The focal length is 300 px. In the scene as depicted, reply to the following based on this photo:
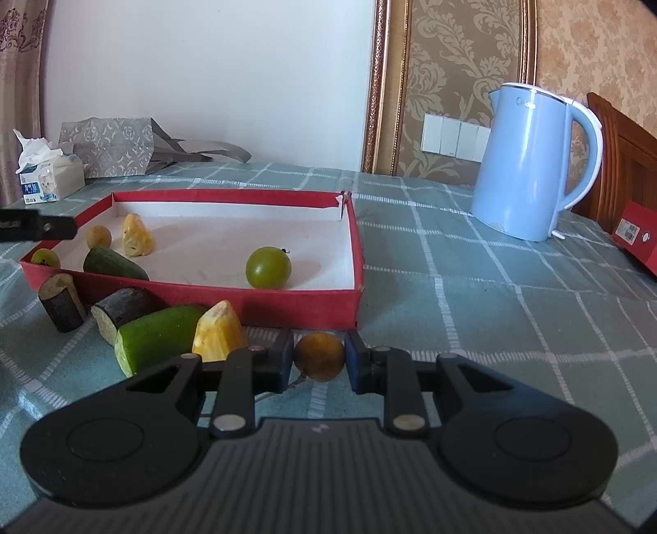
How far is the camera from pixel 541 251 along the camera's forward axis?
0.360m

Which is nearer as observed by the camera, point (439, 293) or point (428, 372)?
point (428, 372)

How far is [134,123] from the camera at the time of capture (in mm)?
482

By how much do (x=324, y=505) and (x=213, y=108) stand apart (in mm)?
891

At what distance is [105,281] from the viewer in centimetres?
18.5

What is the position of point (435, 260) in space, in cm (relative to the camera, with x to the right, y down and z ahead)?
(12.5, 0.1, 31.2)

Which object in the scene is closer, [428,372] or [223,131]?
[428,372]

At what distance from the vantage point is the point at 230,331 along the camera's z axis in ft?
0.507

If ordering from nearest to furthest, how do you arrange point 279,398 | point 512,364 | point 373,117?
point 279,398, point 512,364, point 373,117

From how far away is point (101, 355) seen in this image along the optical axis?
0.538 feet

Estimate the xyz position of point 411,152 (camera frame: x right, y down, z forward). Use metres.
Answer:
(0.216, -0.250, 0.661)

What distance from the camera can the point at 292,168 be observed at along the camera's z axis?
60.5 centimetres

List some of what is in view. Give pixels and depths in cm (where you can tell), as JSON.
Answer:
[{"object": "tissue pack", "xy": [45, 181]}, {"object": "bright green chunk", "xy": [156, 337], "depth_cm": 15.2}, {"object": "yellow chunk", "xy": [220, 331], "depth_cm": 15.1}, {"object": "brownish round fruit", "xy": [319, 356], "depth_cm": 12.1}, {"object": "dark stub", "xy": [62, 302], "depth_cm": 16.4}, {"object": "yellow wedge", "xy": [136, 236], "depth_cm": 26.0}]

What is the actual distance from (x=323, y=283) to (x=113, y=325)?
164 millimetres

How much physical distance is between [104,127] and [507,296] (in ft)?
2.439

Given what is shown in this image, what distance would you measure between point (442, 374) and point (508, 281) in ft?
0.857

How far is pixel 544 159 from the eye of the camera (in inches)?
13.50

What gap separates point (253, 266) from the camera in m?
0.229
